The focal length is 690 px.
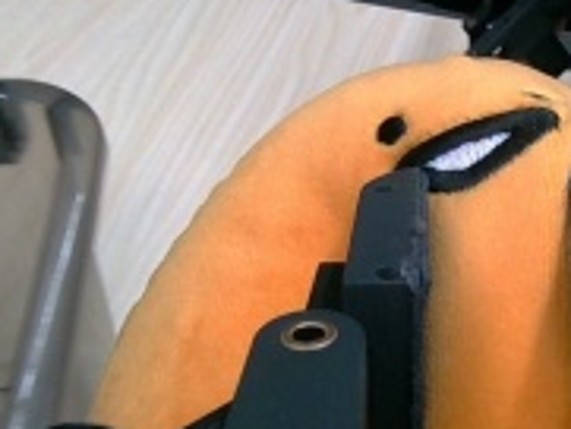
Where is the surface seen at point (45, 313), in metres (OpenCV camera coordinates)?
(-0.054, 0.023, 0.176)

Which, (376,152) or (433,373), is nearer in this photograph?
(433,373)

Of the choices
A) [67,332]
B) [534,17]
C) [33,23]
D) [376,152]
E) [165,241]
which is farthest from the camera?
[33,23]

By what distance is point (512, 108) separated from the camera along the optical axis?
0.333ft

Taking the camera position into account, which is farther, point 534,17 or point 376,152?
point 534,17

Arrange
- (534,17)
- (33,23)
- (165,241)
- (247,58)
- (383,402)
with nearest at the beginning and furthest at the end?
(383,402) → (534,17) → (165,241) → (247,58) → (33,23)

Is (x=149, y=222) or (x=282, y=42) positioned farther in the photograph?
(x=282, y=42)

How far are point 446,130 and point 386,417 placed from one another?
0.04 meters

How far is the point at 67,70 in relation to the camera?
0.46 m

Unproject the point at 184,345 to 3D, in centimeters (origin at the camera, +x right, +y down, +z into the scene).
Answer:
(-1.3, 1.8, 10.0)

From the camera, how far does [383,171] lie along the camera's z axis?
0.11m

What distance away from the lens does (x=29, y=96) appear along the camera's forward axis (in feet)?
0.77

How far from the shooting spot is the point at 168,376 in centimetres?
9.9

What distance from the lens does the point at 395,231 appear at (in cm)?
8.4

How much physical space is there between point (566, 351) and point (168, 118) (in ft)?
1.19

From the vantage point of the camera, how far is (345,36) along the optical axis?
1.557 feet

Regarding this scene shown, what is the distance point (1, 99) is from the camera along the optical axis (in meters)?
0.24

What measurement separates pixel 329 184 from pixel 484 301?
3.6 cm

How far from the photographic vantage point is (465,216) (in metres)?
0.09

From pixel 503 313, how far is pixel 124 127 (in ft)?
1.18

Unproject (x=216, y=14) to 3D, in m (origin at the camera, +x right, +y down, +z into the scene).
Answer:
(-0.047, -0.143, 0.501)

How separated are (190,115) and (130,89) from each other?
46 millimetres
